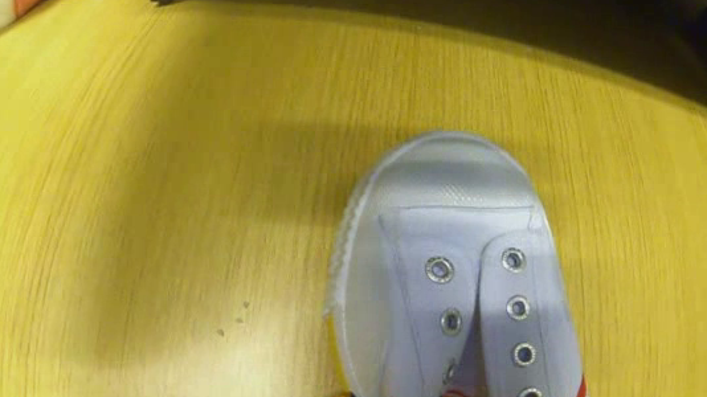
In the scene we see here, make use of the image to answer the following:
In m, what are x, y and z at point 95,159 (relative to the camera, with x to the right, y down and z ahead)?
(-0.131, -0.025, 0.187)

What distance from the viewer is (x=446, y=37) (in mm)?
235

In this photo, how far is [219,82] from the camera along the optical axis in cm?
20.9

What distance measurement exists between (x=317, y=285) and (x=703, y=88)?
0.348 m

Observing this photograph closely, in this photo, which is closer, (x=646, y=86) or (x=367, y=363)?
(x=367, y=363)

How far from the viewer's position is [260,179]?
0.187m

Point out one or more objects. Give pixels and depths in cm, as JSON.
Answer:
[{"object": "white shoe", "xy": [453, 293], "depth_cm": 13.7}]

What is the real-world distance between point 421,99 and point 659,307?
178mm

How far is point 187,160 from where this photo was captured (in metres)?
0.189

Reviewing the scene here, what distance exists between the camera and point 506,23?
0.248m

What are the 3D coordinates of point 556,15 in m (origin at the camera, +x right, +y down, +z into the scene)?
(0.144, -0.159, 0.261)

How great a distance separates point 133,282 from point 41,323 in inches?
2.26

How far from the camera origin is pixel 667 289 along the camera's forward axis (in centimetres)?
17.5

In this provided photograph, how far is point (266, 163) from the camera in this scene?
0.191 m

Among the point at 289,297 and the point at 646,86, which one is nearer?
the point at 289,297

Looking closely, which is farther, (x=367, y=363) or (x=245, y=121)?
(x=245, y=121)

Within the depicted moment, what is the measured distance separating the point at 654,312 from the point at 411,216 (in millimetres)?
146

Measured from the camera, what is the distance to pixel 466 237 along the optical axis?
146 mm
